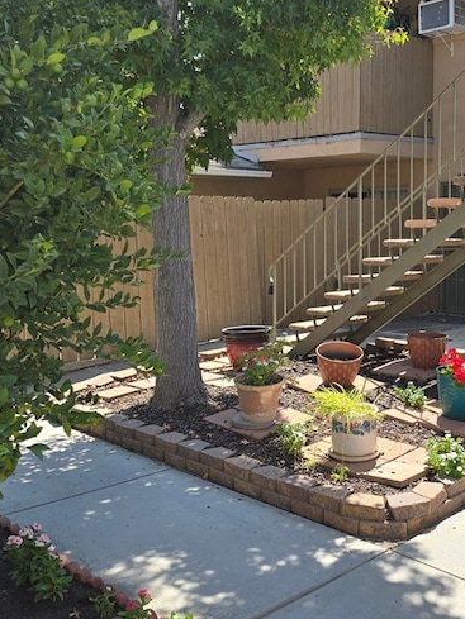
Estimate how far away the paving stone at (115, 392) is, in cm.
630.1
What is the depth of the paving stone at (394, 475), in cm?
429.3
